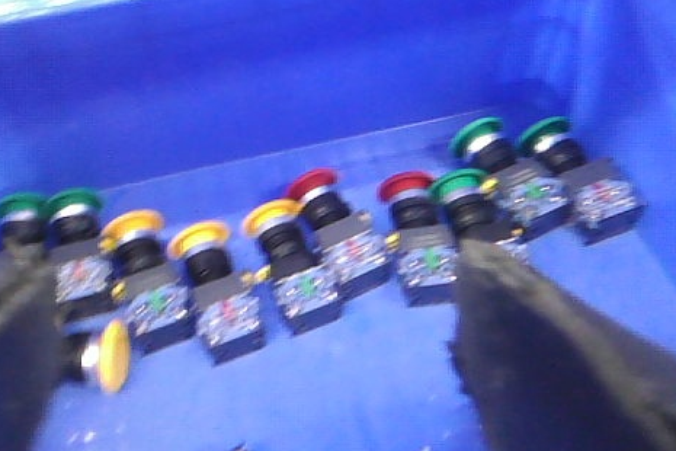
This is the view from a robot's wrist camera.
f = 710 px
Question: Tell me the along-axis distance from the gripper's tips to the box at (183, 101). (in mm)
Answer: Approx. 327 millimetres

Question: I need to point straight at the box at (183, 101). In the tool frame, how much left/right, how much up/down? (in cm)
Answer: Left by 3.5 centimetres; down by 6.7 centimetres

